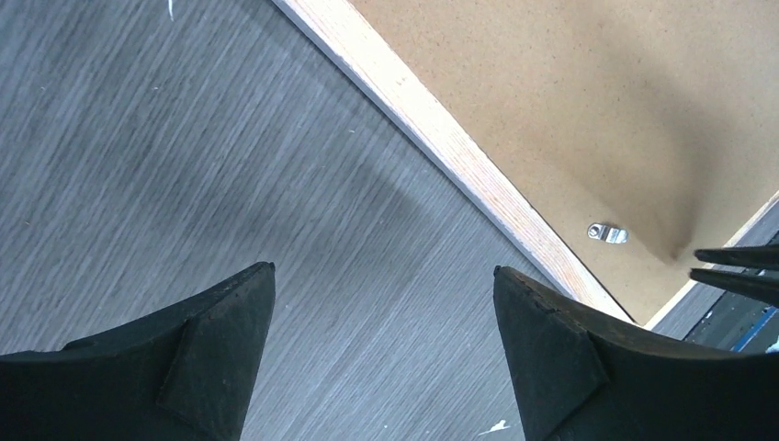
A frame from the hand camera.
Question: Should the TCP slide left or right to align with the small metal clip seen at (602, 231)? Reply in plain English.
Answer: Right!

Question: how far away is the small metal clip seen at (602, 231) from the camera in this shot
(Unit: inches) A rough figure will do. Reply in plain English.
Answer: It's roughly 8 in from the lens.

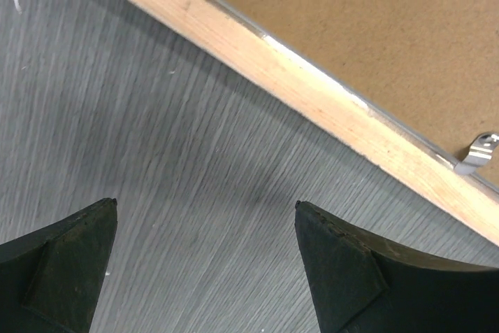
Question: Should the TCP slide left or right to align with the small metal clip seen at (487, 141)? Reply in plain English.
Answer: Right!

Question: how far away is the small metal clip seen at (487, 141) from the camera in this shot
(Unit: inches) A rough figure will do. Reply in plain English.
Answer: It's roughly 5 in from the lens.

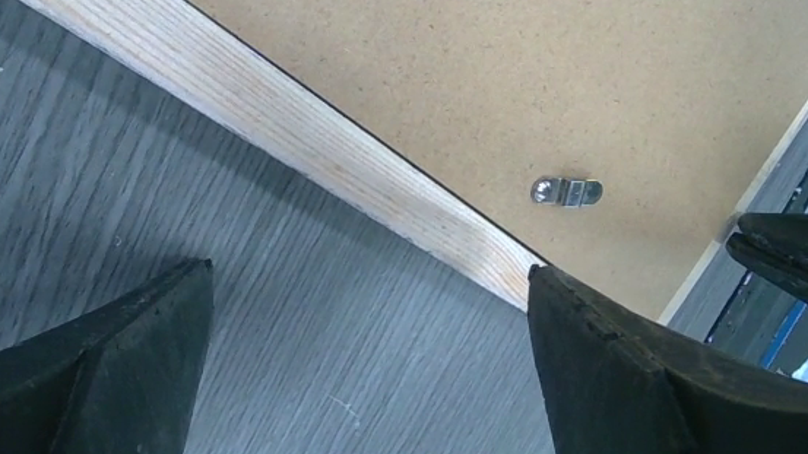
Question: Should the TCP slide left or right to align with the small metal clip seen at (566, 193)? Reply in plain English.
Answer: Right!

Question: how far away is the small metal clip seen at (566, 193) from the camera in this shot
(Unit: inches) A rough figure will do. Reply in plain English.
Answer: It's roughly 7 in from the lens.

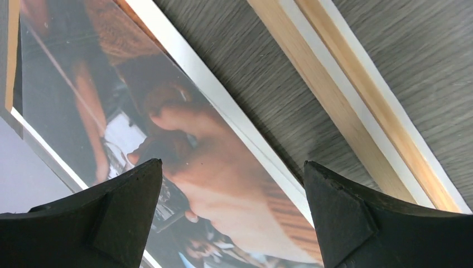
Question: Should the TCP slide left or right to align with the pane seen at (117, 110)? Reply in plain English.
Answer: Left!

Question: how far away is the pane seen at (117, 110) from the camera in this shot
(Unit: inches) A rough figure will do. Reply in plain English.
Answer: It's roughly 9 in from the lens.

